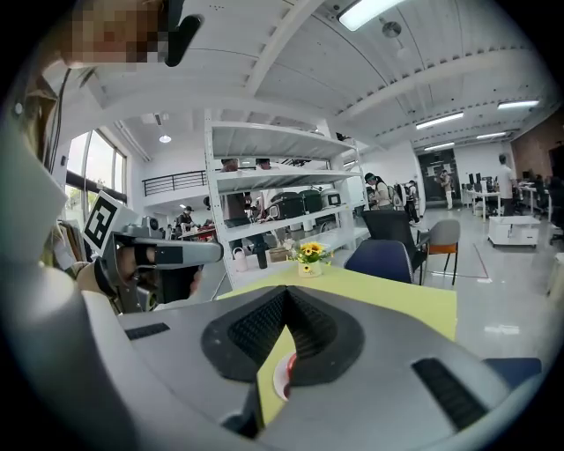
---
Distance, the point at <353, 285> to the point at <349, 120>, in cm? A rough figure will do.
318
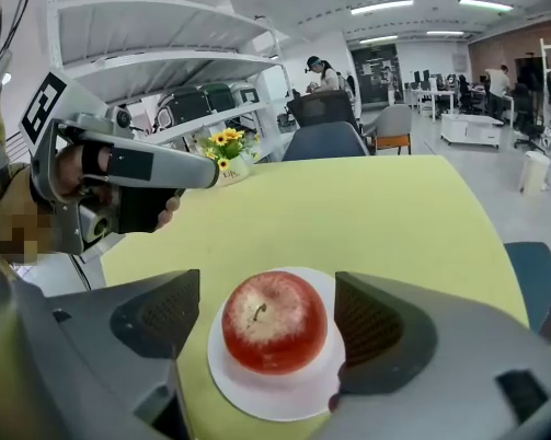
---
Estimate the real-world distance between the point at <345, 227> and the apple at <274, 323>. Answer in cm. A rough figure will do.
20
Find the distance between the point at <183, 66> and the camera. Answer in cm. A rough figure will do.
71
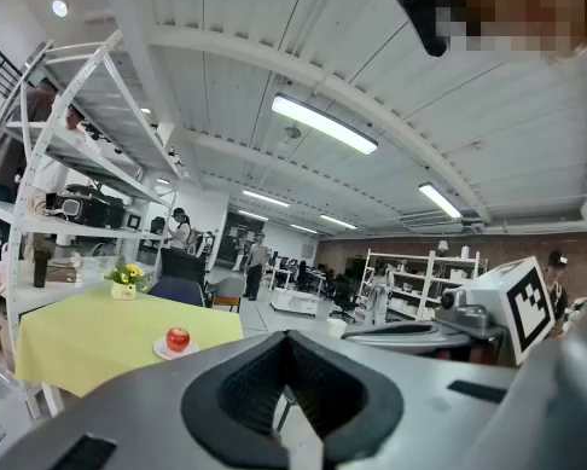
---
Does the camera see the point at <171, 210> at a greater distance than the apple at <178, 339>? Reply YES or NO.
YES
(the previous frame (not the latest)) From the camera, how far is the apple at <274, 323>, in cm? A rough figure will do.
9
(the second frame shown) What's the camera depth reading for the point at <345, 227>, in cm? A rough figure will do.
26
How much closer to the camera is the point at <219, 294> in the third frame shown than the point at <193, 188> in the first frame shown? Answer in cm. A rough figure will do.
376
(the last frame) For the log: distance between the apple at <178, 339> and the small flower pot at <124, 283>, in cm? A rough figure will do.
49
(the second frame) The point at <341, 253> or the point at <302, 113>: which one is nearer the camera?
point at <341, 253>
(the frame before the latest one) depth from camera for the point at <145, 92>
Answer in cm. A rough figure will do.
82
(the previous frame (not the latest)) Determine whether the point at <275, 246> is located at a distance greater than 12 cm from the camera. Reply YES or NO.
YES
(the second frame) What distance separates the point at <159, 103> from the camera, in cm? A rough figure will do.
74
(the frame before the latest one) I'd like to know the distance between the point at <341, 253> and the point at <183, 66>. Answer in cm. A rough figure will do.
136
